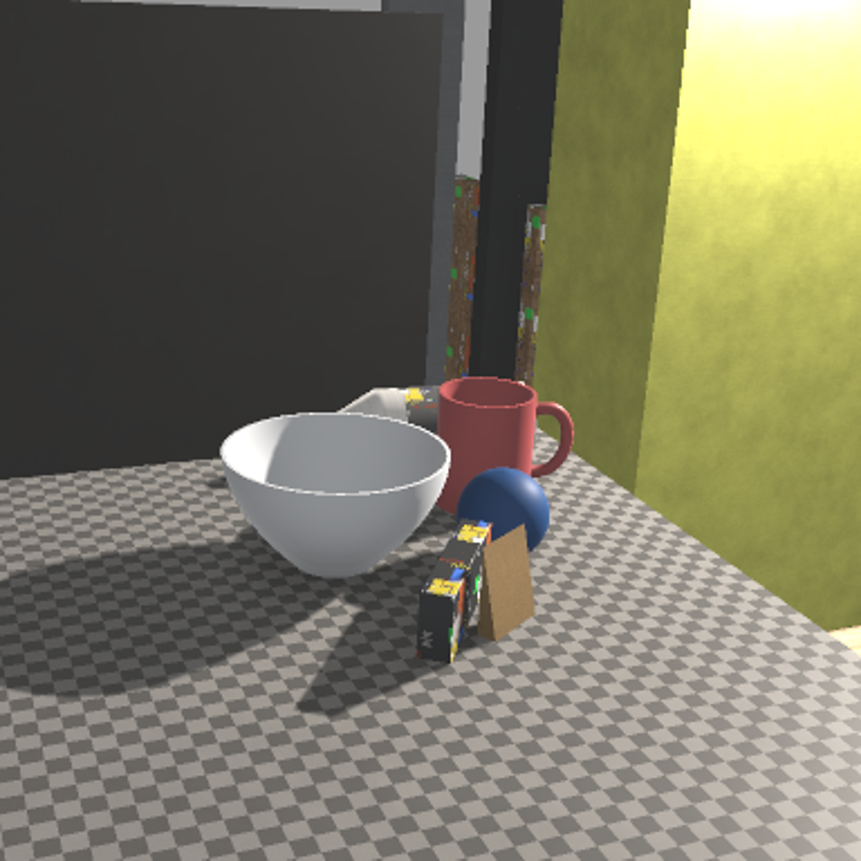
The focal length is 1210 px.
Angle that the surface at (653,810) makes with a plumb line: 90 degrees
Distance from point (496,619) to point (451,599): 5.5 cm
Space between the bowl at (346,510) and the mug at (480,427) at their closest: 4.5 cm
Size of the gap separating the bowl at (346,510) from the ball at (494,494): 2.0 cm
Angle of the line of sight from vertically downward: 70 degrees
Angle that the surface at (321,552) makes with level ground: 53 degrees
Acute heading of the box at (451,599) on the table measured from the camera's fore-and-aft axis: 13 degrees
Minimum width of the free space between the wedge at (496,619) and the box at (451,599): 0.8 cm
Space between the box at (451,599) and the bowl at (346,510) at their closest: 2.1 cm
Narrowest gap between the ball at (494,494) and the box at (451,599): 1.2 cm
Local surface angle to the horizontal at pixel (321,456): 64 degrees
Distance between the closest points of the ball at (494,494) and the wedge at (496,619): 4.4 cm
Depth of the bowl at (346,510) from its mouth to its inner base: 8.0 cm
